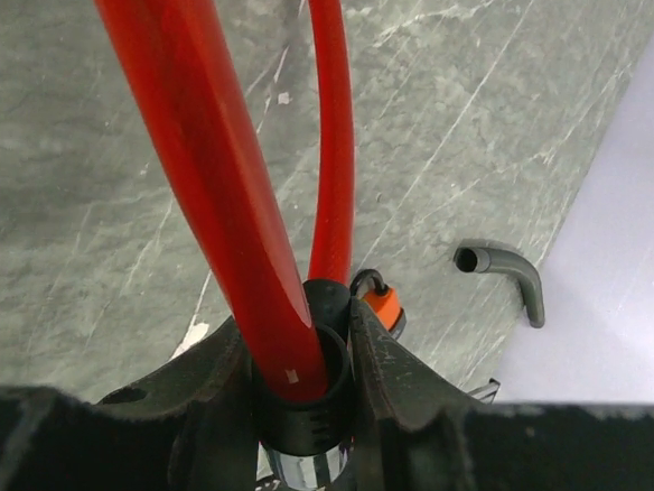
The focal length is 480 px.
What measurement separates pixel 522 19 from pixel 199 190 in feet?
1.25

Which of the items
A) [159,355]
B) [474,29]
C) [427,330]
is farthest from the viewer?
[427,330]

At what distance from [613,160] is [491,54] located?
0.47 m

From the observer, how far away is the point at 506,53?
1.215ft

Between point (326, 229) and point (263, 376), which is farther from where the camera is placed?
point (326, 229)

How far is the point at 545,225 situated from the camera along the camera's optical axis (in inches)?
24.88

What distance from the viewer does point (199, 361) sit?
0.09 meters

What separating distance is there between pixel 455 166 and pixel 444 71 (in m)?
0.09

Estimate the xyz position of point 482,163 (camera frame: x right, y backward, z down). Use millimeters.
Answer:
(133, -413, -71)

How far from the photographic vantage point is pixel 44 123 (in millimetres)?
161

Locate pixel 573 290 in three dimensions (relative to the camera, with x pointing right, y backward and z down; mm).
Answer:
(375, -727, 69)

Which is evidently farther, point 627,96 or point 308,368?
point 627,96

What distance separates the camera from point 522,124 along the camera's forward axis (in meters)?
0.45

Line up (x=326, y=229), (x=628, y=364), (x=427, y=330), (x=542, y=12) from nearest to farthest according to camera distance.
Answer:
(x=326, y=229), (x=542, y=12), (x=427, y=330), (x=628, y=364)

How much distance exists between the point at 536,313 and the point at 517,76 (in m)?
0.41

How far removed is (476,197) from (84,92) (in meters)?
0.35

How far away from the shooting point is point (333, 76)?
17.9cm

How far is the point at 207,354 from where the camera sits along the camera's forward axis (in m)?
0.10

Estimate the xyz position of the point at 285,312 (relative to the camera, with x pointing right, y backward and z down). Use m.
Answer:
(-0.008, -0.088, 0.012)

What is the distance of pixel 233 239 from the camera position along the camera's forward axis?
0.244 feet

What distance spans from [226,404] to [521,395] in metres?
0.78

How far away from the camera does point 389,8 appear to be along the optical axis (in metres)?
0.26

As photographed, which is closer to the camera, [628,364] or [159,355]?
[159,355]
